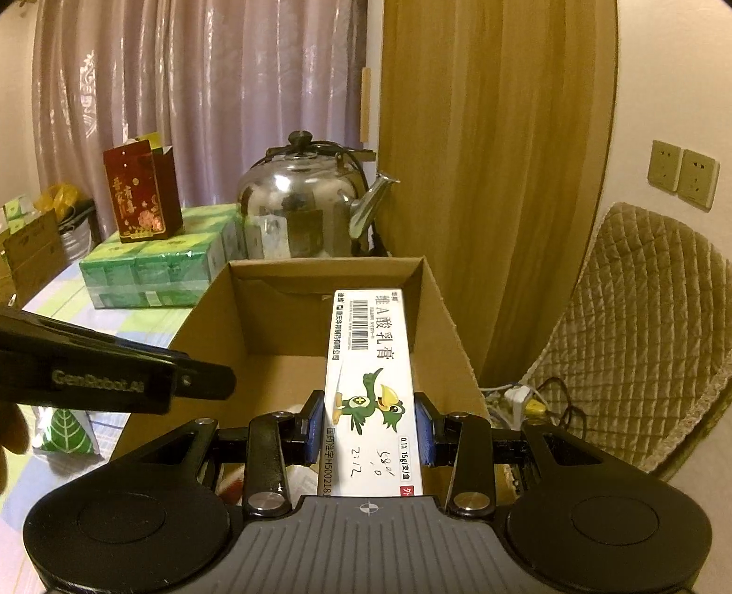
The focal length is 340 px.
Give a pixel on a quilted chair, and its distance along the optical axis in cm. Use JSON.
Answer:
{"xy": [650, 329], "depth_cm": 42.5}

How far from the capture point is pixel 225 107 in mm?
1243

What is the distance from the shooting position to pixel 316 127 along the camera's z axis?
129.7cm

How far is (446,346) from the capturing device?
26.9cm

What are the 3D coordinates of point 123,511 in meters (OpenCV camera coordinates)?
(-0.044, 0.038, 0.043)

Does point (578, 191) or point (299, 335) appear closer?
point (299, 335)

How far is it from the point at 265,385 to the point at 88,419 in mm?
230

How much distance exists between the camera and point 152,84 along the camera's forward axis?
3.640 ft

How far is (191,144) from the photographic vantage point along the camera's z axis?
129.7cm

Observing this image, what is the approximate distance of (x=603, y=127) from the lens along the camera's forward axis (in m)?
0.56

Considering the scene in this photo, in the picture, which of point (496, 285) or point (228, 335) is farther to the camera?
point (496, 285)

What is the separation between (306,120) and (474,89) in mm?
931

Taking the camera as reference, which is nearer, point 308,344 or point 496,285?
point 308,344

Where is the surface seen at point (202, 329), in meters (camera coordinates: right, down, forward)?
(-0.144, 0.028, 0.286)

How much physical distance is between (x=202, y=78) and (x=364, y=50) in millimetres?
679

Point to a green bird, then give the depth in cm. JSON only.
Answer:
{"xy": [369, 385], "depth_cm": 13.4}

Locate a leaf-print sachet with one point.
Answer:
(64, 429)

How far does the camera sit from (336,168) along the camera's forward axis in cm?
50.4

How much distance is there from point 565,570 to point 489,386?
3.049ft

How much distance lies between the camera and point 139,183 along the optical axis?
447 millimetres
